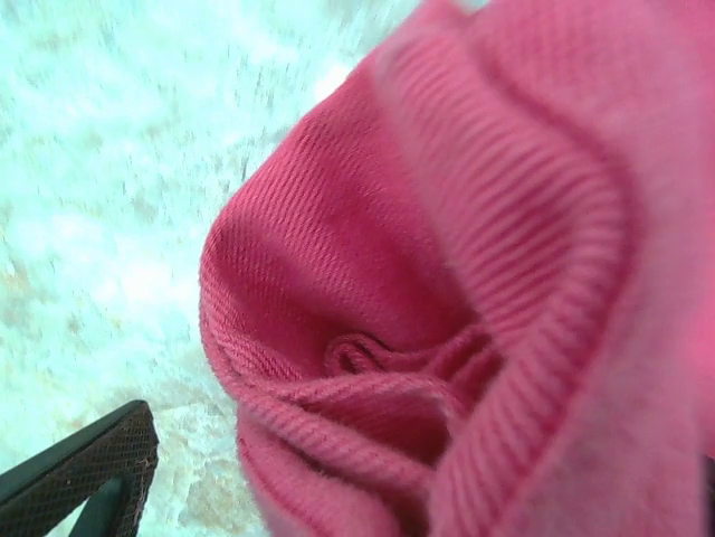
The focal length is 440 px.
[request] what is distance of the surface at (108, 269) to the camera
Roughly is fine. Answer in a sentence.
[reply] The image puts the surface at (108, 269) at a depth of 18 cm.
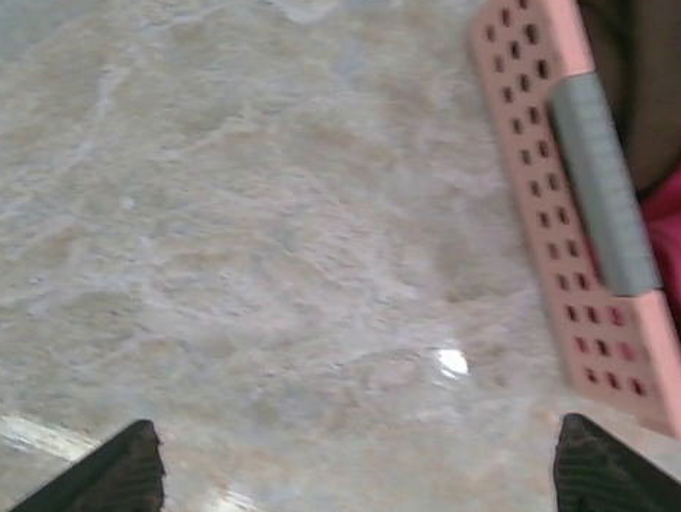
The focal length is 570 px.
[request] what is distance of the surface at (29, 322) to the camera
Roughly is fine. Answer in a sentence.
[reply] The image puts the surface at (29, 322) at a depth of 23 cm.
